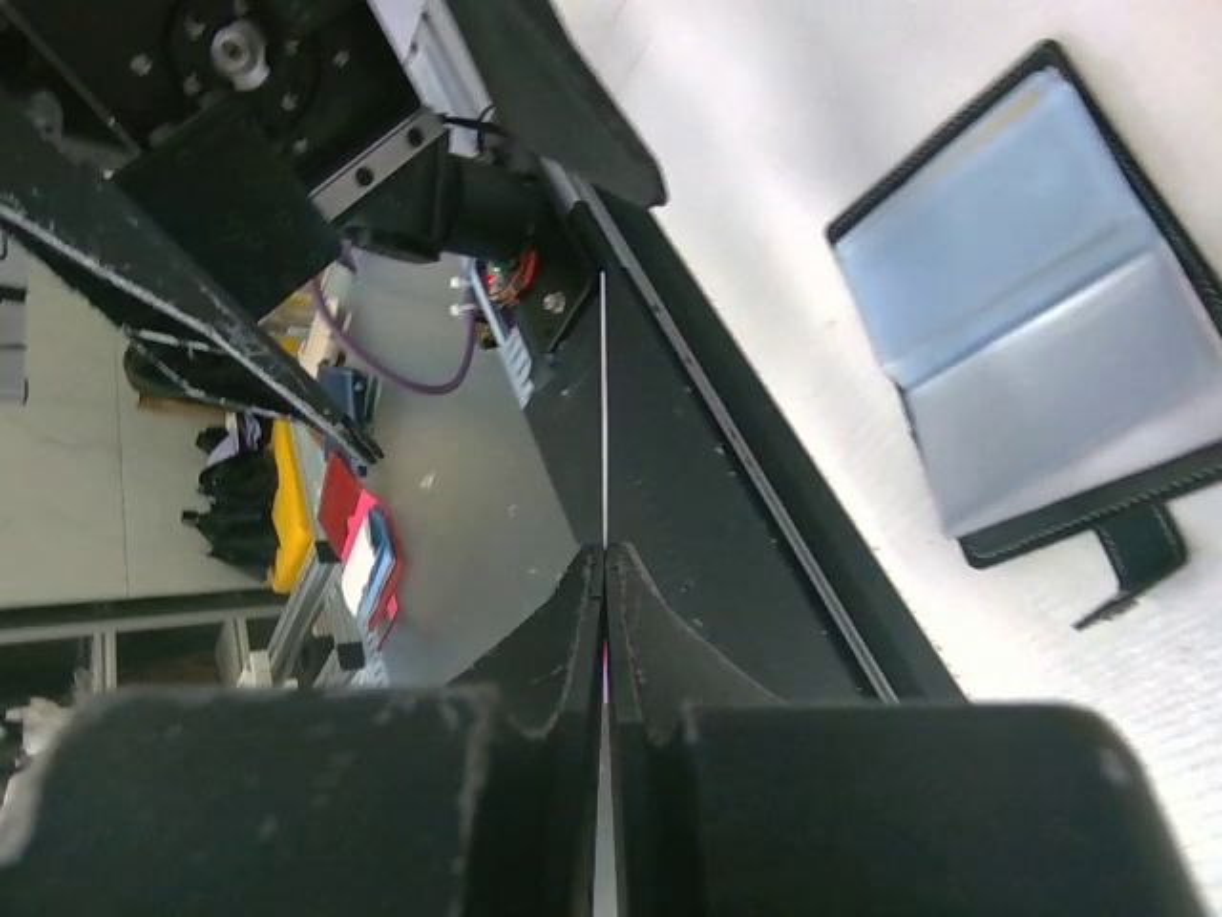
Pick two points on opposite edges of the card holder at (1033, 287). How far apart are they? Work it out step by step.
Physical size ~ 17.3 cm
Edges: (913, 156), (1185, 558)
Size in pixels = sqrt((1185 - 913)**2 + (558 - 156)**2) = 485 px
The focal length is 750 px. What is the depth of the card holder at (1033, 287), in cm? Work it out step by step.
Distance from the camera = focal length * physical size / size in pixels = 750 * 17.3 / 485 = 26.8 cm
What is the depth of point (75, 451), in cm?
239.8
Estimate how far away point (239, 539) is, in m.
2.450
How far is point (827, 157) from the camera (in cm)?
32.7
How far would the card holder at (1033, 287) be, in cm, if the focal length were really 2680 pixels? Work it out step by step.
Distance from the camera = focal length * physical size / size in pixels = 2680 * 17.3 / 485 = 95.6 cm
